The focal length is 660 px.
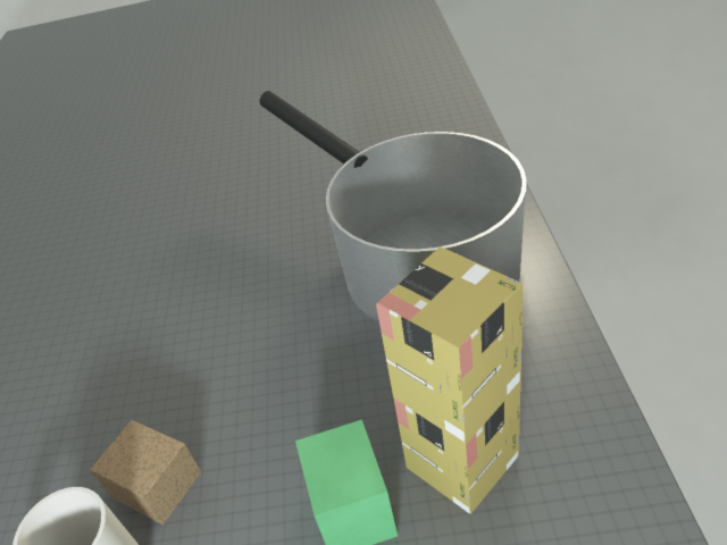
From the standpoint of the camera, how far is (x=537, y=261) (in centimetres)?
73.8

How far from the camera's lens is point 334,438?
1.722 ft

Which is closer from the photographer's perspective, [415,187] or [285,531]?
[285,531]

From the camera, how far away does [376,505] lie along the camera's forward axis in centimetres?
49.5

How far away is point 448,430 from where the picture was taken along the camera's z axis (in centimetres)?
47.6

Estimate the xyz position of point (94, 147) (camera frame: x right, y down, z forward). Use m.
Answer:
(-0.448, -0.210, 1.083)

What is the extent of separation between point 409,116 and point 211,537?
2.200 feet

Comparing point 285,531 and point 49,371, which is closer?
point 285,531

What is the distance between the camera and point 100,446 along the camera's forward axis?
0.64 meters

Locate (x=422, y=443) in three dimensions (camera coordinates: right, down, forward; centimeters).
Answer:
(4.5, 13.3, 52.2)

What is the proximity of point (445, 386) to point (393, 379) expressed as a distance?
59mm

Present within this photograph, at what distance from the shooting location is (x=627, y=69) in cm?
259.0

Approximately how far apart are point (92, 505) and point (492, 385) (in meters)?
0.32

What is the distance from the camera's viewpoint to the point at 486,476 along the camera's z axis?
531mm

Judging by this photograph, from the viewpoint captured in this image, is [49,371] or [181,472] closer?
[181,472]

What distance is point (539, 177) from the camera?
218.4cm

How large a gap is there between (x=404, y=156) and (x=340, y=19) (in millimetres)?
661

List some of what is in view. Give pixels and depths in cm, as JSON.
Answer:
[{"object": "pot", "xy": [416, 203], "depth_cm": 81.0}, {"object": "block", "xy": [347, 486], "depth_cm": 49.3}, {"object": "box", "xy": [456, 372], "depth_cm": 41.9}]
